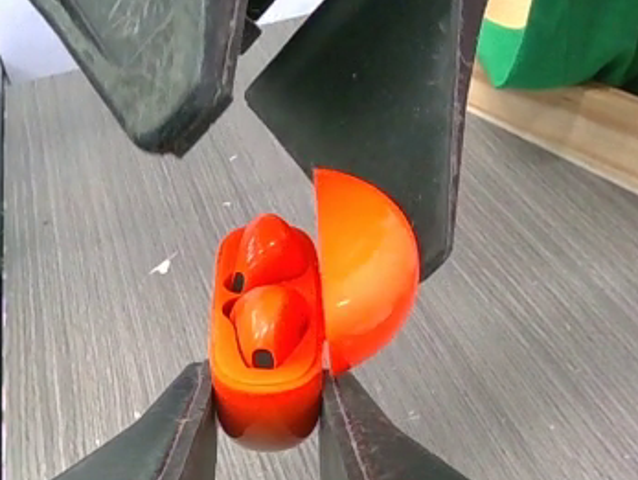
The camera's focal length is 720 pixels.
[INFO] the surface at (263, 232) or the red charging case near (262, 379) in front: The red charging case near (262, 379).
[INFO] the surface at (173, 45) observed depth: 93 mm.
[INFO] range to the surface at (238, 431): 125 mm.
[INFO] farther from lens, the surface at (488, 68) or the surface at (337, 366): The surface at (488, 68).
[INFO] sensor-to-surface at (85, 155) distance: 551 mm.
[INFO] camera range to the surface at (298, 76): 177 mm.
